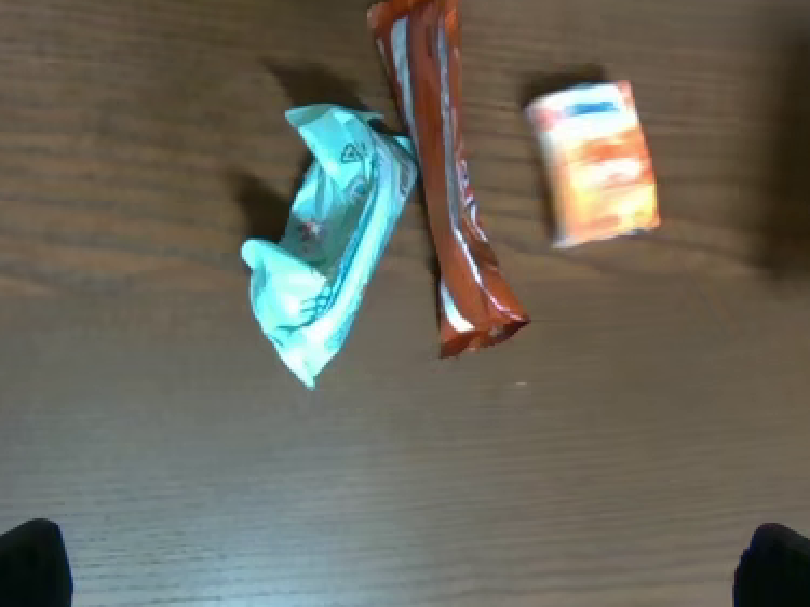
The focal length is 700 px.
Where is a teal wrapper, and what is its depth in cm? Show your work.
Pixel: (314, 268)
Opposite edges: (269, 337), (365, 113)
Apparent size = sqrt((365 - 269)^2 + (337 - 113)^2) = 244 px
True size ≈ 10.1 cm
Distance = focal length * true size / apparent size = 700 * 10.1 / 244 = 29.0 cm
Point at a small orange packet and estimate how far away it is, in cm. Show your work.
Pixel: (582, 117)
Opposite edges: (577, 88), (611, 236)
Apparent size = sqrt((611 - 577)^2 + (236 - 88)^2) = 152 px
True size ≈ 7.3 cm
Distance = focal length * true size / apparent size = 700 * 7.3 / 152 = 33.6 cm
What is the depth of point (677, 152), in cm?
38.6
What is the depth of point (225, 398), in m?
0.319
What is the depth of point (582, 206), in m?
0.343
